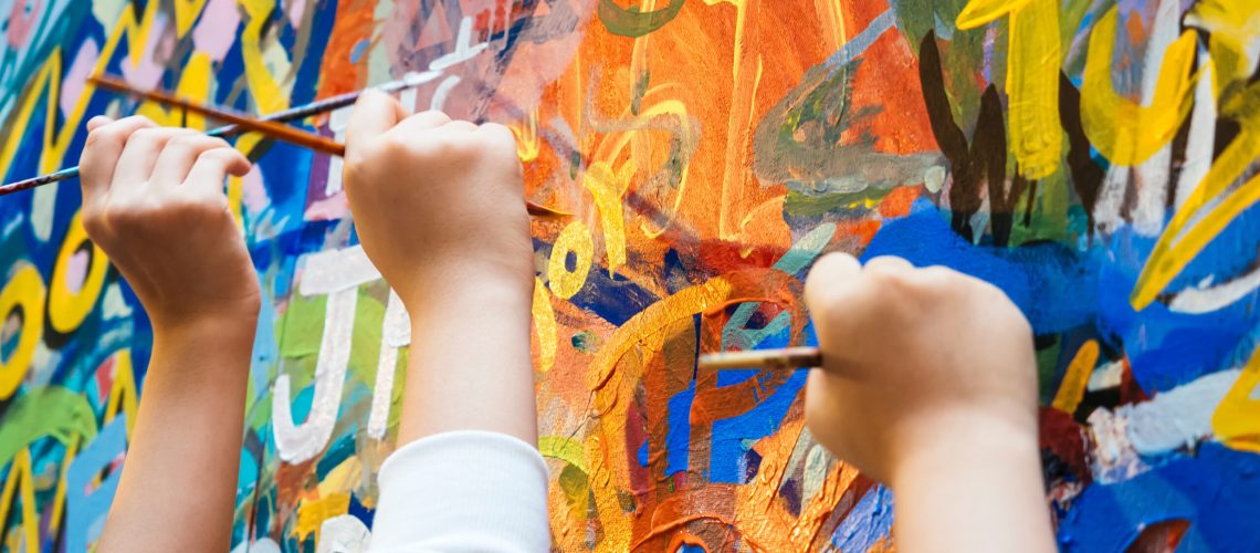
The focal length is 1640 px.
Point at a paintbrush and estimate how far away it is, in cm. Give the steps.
Position in the image: (230, 117)
Opposite edges: (91, 77), (343, 150)
Size in the image = sqrt((343 - 91)^2 + (150 - 77)^2) = 262 px
Real size: about 12.2 cm
Depth = focal length * real size / size in the image = 1640 * 12.2 / 262 = 76.4 cm
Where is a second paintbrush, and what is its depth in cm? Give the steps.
Position in the image: (764, 360)
Opposite edges: (696, 363), (821, 356)
Size in the image = sqrt((821 - 696)^2 + (363 - 356)^2) = 125 px
Real size: about 4.7 cm
Depth = focal length * real size / size in the image = 1640 * 4.7 / 125 = 61.7 cm
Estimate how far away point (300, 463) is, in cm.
102.8
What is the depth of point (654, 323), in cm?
87.8
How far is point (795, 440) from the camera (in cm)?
80.4
